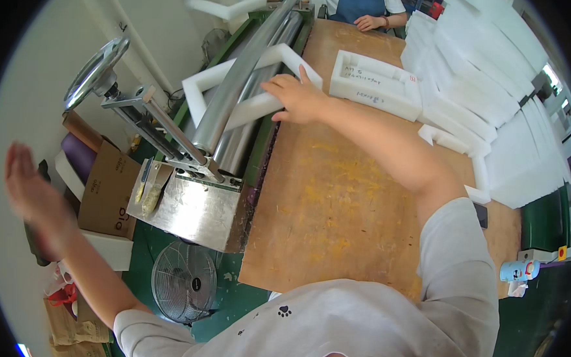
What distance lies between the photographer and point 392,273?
393 millimetres

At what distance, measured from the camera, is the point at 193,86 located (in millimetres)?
420

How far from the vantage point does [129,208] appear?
0.38 metres

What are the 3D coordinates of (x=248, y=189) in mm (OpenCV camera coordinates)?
(-80, 24, 428)

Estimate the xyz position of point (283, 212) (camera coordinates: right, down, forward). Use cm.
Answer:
(-0.5, 7.9, 46.3)

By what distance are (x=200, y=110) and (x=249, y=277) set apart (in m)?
0.39

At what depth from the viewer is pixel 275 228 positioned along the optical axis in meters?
0.45

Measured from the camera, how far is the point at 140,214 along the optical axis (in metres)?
0.37

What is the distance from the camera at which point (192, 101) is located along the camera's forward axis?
0.40 m

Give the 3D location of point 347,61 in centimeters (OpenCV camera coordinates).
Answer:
(22.0, -42.4, 60.2)

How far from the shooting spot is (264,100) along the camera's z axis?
42.1 centimetres

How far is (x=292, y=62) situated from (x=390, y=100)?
31.2 cm

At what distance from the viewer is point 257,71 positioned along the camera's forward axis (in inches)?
20.04

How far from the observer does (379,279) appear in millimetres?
390
